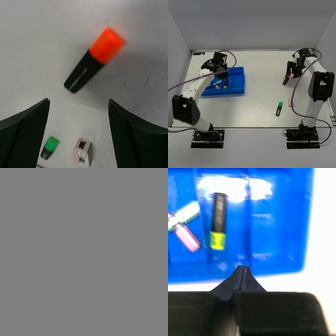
What's the along-axis gap between the gripper tips and the mint stick at pixel (x=179, y=220)? Around 11.5 cm to go.
if the hand moves 9 cm straight ahead, does it still fall short of the yellow-capped highlighter at pixel (x=218, y=217)
Return a boolean. true
In this picture, the yellow-capped highlighter at pixel (x=218, y=217) is left of the gripper or right? Left, judging by the image.
The pink stick at pixel (x=186, y=236) — how far ahead of the fingertips along the approach axis? Looks like 10.4 cm.
how far the tray at pixel (x=279, y=220) from gripper fingers Around 17.8 cm to the tray at pixel (x=279, y=220).
The mint stick at pixel (x=179, y=220) sideways from the fingers: how far? Should be 11.8 cm to the left.
